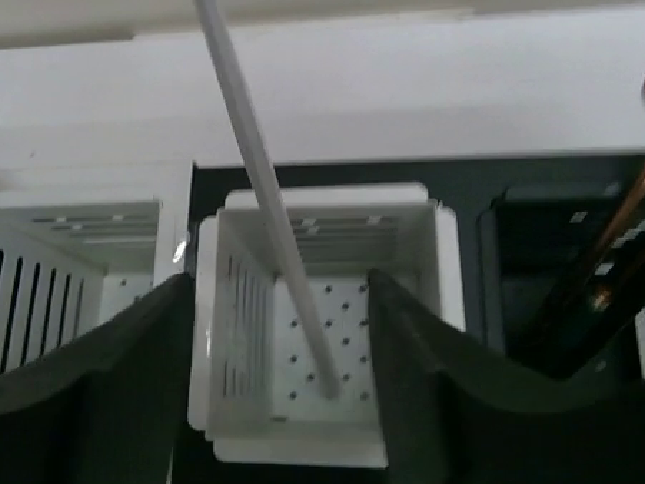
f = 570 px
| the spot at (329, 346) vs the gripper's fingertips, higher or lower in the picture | lower |
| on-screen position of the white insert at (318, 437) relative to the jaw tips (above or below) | below |
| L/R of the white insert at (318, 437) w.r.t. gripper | right |
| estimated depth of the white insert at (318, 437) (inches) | 7 |
